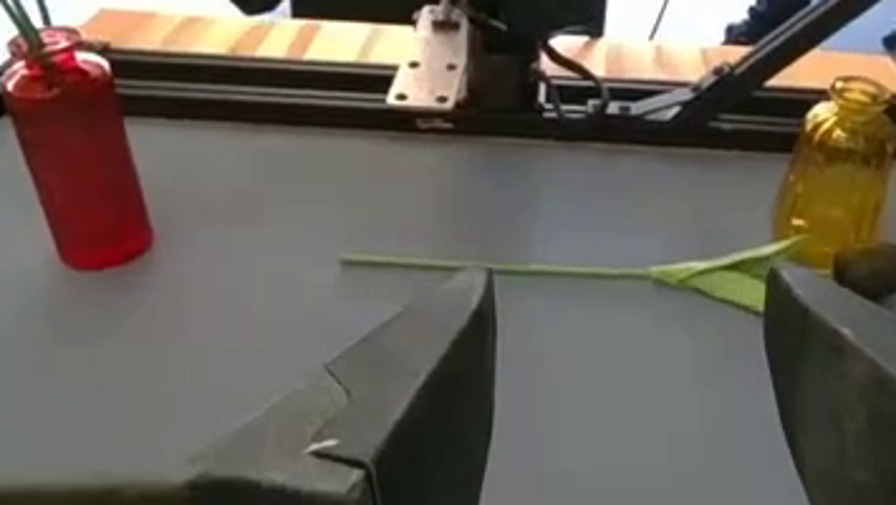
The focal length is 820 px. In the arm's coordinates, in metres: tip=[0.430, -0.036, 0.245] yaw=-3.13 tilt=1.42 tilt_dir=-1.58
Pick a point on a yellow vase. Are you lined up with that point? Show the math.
Yellow vase: at (836, 180)
Going straight down, the gripper lands: below the image
Offset right in the image: about 0.168 m
Offset up in the image: about 0.332 m
Image right, in the arm's axes = (cos(yaw), sin(yaw)) = (cos(-3.13), sin(-3.13)) = (-1.000, -0.012)
Image up, in the arm's axes = (-sin(yaw), cos(yaw)) = (0.012, -1.000)
Move = offset right * image right + offset up * image up = 0.168 * (-1.000, -0.012) + 0.332 * (0.012, -1.000) = (-0.164, -0.334) m
New position = tip + move = (0.430, -0.036) + (-0.164, -0.334) = (0.266, -0.370) m
Length of the move = sqrt((-0.164)^2 + (-0.334)^2) = 0.372 m
Lined up (within 0.02 m)? 0.372 >= 0.02, so no
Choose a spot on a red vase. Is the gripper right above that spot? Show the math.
Red vase: at (61, 104)
Going straight down, the gripper lands: below the image
Offset right in the image: about -0.255 m
Offset up in the image: about 0.292 m
Image right, in the arm's axes = (cos(yaw), sin(yaw)) = (cos(-3.13), sin(-3.13)) = (-1.000, -0.012)
Image up, in the arm's axes = (-sin(yaw), cos(yaw)) = (0.012, -1.000)
Move = offset right * image right + offset up * image up = -0.255 * (-1.000, -0.012) + 0.292 * (0.012, -1.000) = (0.259, -0.289) m
New position = tip + move = (0.430, -0.036) + (0.259, -0.289) = (0.689, -0.325) m
Length of the move = sqrt(0.259^2 + (-0.289)^2) = 0.388 m
Lined up (within 0.02 m)? 0.388 >= 0.02, so no
